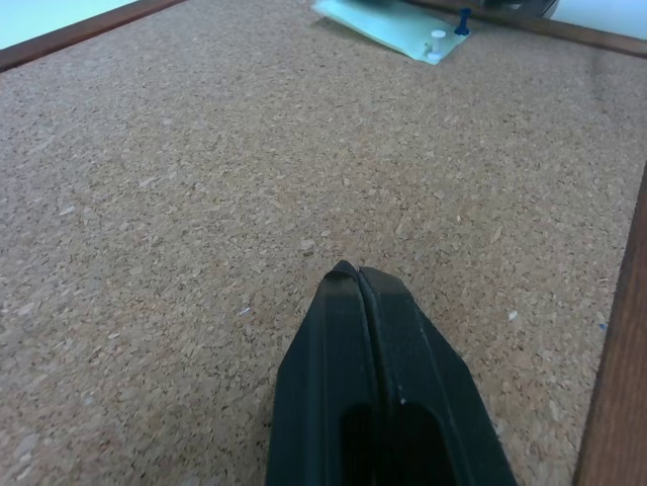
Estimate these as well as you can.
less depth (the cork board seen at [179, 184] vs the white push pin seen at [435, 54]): The cork board
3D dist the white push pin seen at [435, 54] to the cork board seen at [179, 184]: 14.4cm
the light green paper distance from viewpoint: 21.3cm
